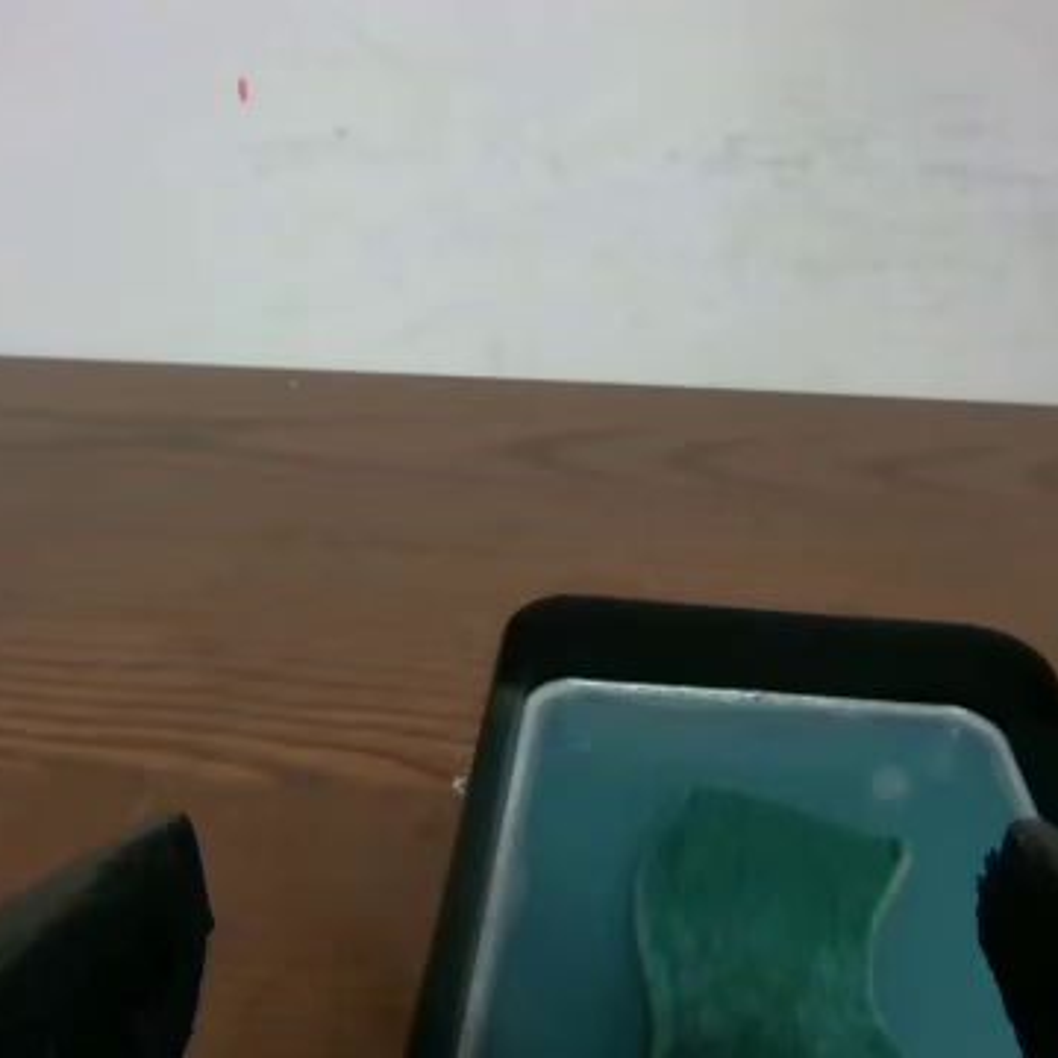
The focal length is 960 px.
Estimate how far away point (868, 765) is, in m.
0.327
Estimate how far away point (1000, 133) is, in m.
0.530
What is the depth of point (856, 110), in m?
0.525
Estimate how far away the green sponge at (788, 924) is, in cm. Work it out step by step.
Physical size: about 6.2 cm
Edge pixels: (636, 924), (877, 924)
Apparent size = 877 - 636 = 241 px
Depth = focal length * physical size / apparent size = 960 * 6.2 / 241 = 24.7 cm
